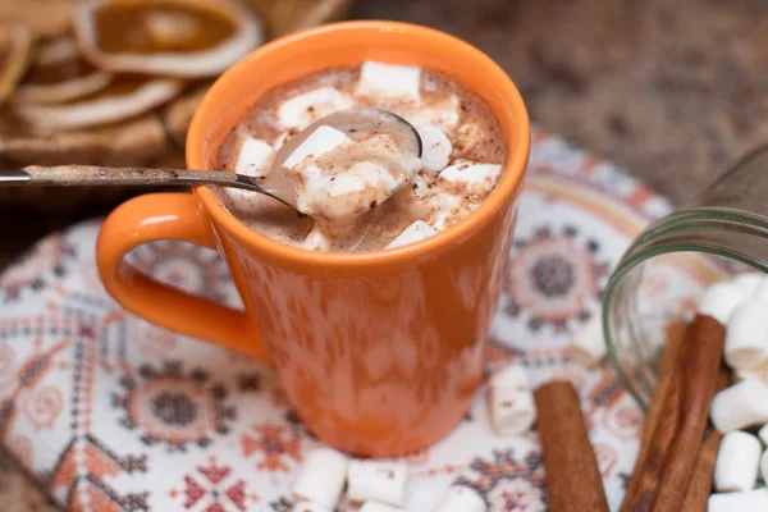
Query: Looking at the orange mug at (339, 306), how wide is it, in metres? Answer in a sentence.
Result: The width across the orange mug at (339, 306) works out to 0.107 m.
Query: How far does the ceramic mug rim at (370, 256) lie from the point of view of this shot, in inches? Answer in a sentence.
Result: The ceramic mug rim at (370, 256) is at a depth of 11.6 in.
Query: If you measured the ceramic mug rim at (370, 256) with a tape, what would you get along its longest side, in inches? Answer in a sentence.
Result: Lengthwise, the ceramic mug rim at (370, 256) comes in at around 3.2 in.
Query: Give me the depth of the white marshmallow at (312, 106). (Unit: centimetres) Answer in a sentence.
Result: The distance from the camera to the white marshmallow at (312, 106) is 34.2 cm.
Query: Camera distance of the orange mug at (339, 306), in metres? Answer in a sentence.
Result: The distance between the lens and the orange mug at (339, 306) is 0.311 m.
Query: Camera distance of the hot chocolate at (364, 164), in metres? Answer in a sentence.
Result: Relative to the camera, the hot chocolate at (364, 164) sits at a depth of 0.310 m.
